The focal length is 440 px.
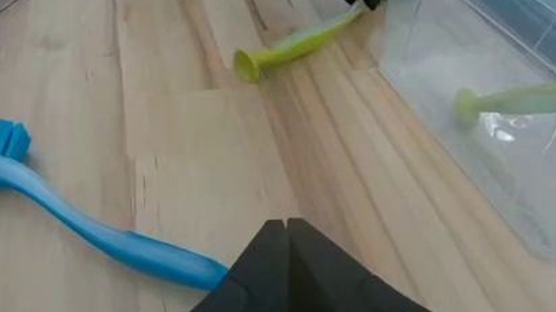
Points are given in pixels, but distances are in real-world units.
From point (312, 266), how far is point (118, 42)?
0.400 metres

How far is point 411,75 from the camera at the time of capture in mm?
370

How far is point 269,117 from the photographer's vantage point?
0.359 meters

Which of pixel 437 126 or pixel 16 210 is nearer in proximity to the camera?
pixel 16 210

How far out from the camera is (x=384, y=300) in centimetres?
6.7

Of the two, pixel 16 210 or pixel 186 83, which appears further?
pixel 186 83

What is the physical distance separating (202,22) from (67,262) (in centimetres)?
28.0

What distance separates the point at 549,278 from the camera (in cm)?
27.8

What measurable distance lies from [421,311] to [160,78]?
35.9 centimetres

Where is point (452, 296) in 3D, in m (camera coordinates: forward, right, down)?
(0.266, 0.103, 0.083)

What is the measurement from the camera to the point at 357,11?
446 millimetres

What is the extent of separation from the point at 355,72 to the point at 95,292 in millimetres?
279

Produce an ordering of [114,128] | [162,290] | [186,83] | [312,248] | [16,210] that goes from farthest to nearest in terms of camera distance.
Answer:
1. [186,83]
2. [114,128]
3. [16,210]
4. [162,290]
5. [312,248]

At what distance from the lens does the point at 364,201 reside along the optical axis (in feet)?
1.011

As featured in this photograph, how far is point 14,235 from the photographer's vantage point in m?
0.275

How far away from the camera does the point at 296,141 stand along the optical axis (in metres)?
0.342

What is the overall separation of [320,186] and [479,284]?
115 millimetres

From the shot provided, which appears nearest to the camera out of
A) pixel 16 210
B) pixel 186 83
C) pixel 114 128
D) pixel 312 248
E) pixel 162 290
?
pixel 312 248

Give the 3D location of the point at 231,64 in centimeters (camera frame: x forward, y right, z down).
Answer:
(40.3, -4.4, -8.4)

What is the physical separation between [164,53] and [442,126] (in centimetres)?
25.3

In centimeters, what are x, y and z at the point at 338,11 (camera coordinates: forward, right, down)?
(47.0, 6.2, -15.2)

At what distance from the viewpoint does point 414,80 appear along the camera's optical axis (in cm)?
36.8

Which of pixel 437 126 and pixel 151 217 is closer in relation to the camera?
pixel 151 217
